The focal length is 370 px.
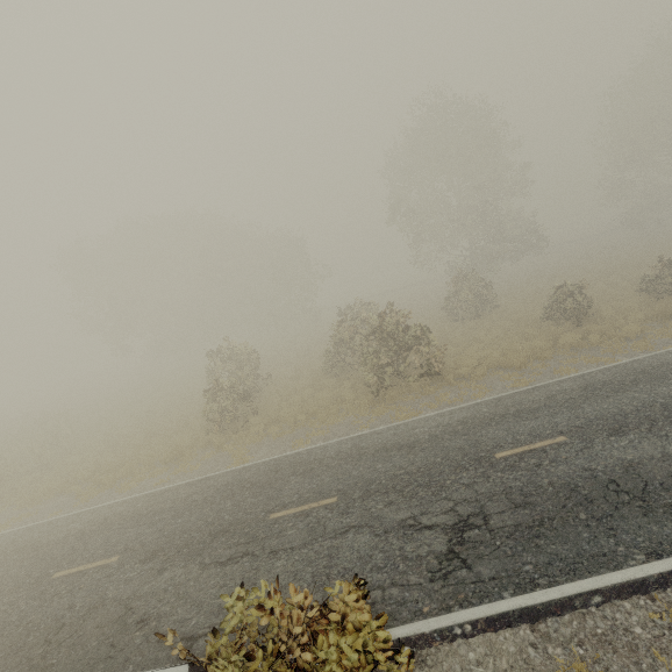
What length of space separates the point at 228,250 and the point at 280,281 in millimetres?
7430

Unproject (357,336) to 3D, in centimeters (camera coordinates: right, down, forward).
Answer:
(114, 0, 1948)

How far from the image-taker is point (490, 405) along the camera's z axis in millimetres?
12070

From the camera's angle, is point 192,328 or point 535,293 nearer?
point 535,293

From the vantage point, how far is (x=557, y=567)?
600cm

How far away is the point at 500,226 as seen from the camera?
32.0 meters

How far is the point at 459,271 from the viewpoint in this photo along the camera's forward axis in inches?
979

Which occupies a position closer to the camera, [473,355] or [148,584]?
[148,584]

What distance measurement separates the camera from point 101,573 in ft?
30.6

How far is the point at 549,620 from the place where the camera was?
5.42m

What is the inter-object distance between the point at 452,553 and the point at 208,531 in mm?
6201

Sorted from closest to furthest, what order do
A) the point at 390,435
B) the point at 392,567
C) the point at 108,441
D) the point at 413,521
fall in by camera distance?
the point at 392,567 < the point at 413,521 < the point at 390,435 < the point at 108,441

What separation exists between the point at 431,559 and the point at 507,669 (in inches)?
76.5

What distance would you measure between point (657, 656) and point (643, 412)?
6.12m

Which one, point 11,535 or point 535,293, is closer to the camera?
point 11,535

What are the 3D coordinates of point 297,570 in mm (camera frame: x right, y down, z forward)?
(-775, 4689, 7565)

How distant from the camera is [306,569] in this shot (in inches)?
296

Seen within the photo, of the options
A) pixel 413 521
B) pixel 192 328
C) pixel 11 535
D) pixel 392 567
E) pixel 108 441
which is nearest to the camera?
pixel 392 567

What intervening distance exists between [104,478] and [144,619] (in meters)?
10.2

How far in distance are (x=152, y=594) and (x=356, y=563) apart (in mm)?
4511
